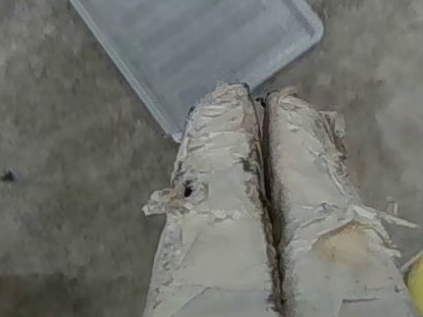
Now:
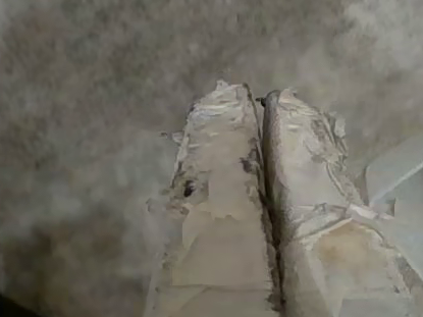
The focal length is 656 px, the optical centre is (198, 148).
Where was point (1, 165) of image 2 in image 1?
[44, 306]
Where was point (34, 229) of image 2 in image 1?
out of view
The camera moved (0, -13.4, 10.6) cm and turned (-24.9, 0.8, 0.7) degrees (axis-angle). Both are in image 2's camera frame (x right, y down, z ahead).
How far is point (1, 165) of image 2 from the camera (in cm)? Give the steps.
Match in image 1: (44, 306)
Lens distortion: small
Without the rotation = (44, 306) rotated by (24.9, -0.8, -0.7) degrees = (36, 18)
Shift in y = 18 − 165 = -147 px
Pixels from centre = 18 − 148 = -130 px
Depth = (focal length × move down − pixels from centre × move ahead) / shift = (656 × (-13.4) − (-130) × 10.6) / (-147) = (-8790.4 − (-1378)) / (-147) = -7412.4 / (-147) = 50.4 cm
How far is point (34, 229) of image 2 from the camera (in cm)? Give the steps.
Match in image 1: out of view, so can't triangulate
Depth by eye ≈ 51.7 cm
